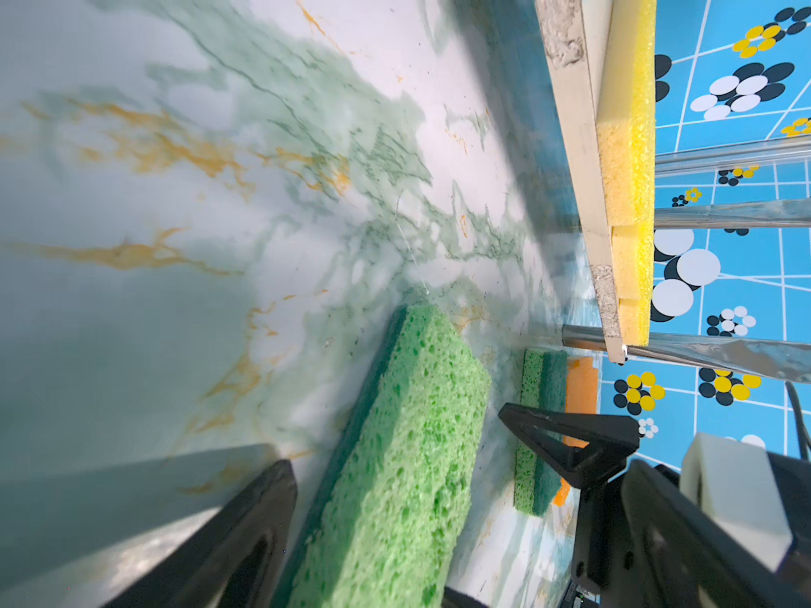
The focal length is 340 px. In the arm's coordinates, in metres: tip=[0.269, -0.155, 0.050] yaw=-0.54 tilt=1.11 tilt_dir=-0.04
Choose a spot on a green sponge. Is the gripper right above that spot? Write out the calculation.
Green sponge: at (379, 545)
Where the gripper would land: (373, 452)
Gap right in the picture ≈ -0.004 m
Gap up in the picture ≈ -0.023 m
Picture right, in the arm's axes = (cos(yaw), sin(yaw)) = (cos(-0.54), sin(-0.54)) = (0.858, -0.514)
Picture up, in the arm's axes = (-sin(yaw), cos(yaw)) = (0.514, 0.858)
Move = gap right × picture right + gap up × picture up = -0.004 × (0.858, -0.514) + (-0.023) × (0.514, 0.858) = (-0.015, -0.018) m
Target = tip + move = (0.269, -0.155) + (-0.015, -0.018) = (0.254, -0.173) m
Distance to move = √((-0.015)² + (-0.018)²) = 0.023 m
Lined up (within 0.02 m)? 0.023 ≥ 0.02, so no
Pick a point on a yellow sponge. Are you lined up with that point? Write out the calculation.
Yellow sponge: at (626, 102)
Where the gripper would land: (373, 452)
Gap right in the picture ≈ 0.090 m
Gap up in the picture ≈ 0.125 m
Picture right, in the arm's axes = (cos(yaw), sin(yaw)) = (cos(-0.54), sin(-0.54)) = (0.858, -0.514)
Picture up, in the arm's axes = (-sin(yaw), cos(yaw)) = (0.514, 0.858)
Move = gap right × picture right + gap up × picture up = 0.090 × (0.858, -0.514) + 0.125 × (0.514, 0.858) = (0.141, 0.061) m
Target = tip + move = (0.269, -0.155) + (0.141, 0.061) = (0.410, -0.094) m
Distance to move = √(0.141² + 0.061²) = 0.154 m
Lined up (within 0.02 m)? 0.154 ≥ 0.02, so no
